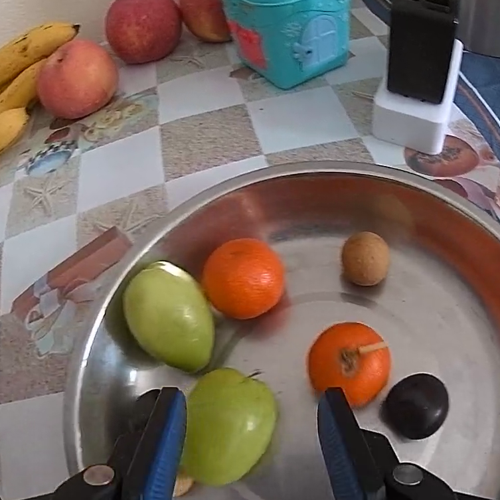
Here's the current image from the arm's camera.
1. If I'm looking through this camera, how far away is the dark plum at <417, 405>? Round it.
0.16 meters
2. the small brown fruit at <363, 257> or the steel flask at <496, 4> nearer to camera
the small brown fruit
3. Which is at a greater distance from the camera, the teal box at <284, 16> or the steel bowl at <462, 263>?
the teal box
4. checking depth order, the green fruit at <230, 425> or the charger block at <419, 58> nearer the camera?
the green fruit
